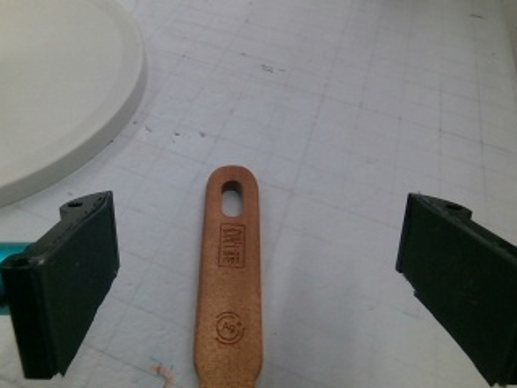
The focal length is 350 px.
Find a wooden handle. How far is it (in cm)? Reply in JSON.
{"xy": [228, 341], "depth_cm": 12.6}
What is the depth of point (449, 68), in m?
0.243
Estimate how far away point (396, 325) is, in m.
0.142
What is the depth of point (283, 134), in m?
0.198
